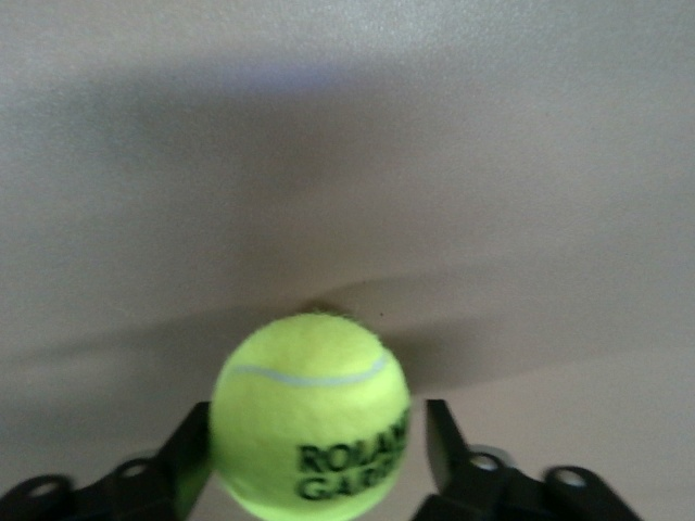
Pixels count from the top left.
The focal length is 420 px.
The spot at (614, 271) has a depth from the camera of 0.16m.
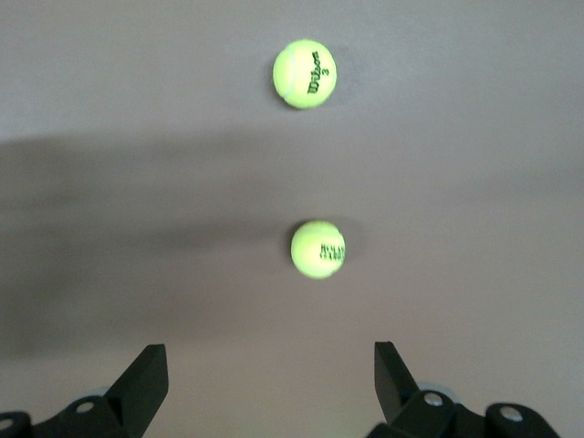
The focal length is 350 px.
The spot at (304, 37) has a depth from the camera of 0.40m.
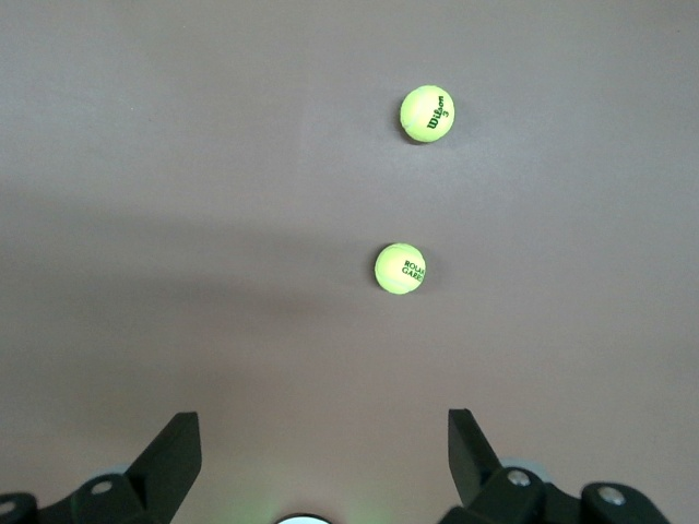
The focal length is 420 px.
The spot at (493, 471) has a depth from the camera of 0.11m.
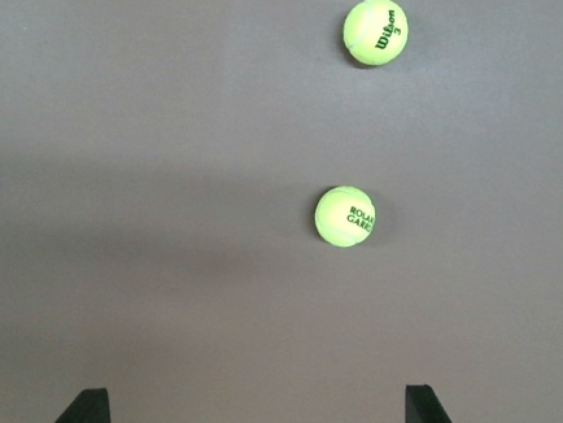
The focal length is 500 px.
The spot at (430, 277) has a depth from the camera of 0.62m.
